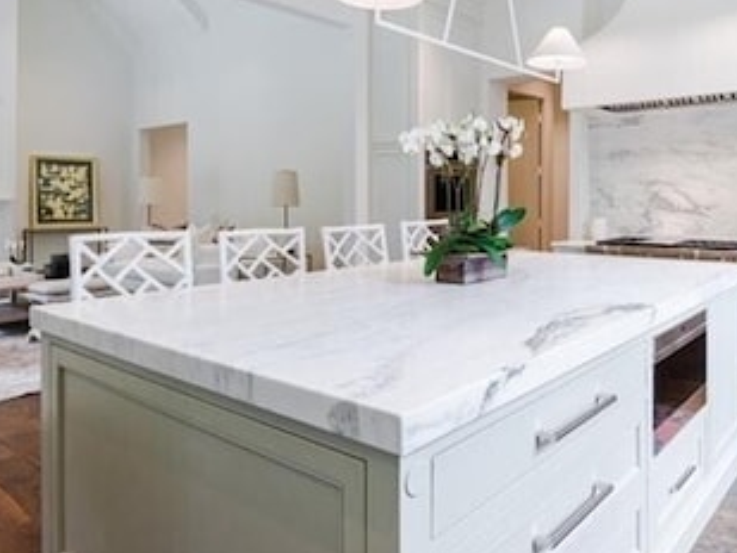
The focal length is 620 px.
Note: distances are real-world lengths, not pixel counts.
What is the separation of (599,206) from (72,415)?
4.14 metres

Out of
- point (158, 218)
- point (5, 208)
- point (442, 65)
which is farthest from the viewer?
point (158, 218)

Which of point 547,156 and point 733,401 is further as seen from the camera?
point 547,156

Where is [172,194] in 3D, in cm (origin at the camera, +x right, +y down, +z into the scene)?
(-293, -136, 1037)

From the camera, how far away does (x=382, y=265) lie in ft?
9.76

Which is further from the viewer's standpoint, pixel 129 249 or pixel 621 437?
pixel 129 249

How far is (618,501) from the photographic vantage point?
1605 millimetres

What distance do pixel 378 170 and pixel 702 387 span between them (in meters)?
3.61

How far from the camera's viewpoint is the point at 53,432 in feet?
6.39

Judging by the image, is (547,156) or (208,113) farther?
(208,113)

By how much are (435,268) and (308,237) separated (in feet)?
16.4

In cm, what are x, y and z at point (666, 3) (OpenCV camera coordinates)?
(211, -193, 386)

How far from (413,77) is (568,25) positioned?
1.40 metres

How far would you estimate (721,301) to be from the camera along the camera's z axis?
231 cm

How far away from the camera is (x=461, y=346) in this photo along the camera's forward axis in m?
1.29

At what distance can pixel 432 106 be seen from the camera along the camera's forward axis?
5092mm

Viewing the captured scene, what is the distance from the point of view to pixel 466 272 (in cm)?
232

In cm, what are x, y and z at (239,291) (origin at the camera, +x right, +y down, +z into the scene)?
(-41, 4, 224)

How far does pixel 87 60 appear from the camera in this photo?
9608 mm

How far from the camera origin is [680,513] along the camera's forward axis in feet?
6.65

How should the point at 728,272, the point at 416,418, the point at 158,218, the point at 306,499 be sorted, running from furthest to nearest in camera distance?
the point at 158,218
the point at 728,272
the point at 306,499
the point at 416,418

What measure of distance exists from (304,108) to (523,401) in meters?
6.61

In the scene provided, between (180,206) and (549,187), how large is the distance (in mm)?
6342
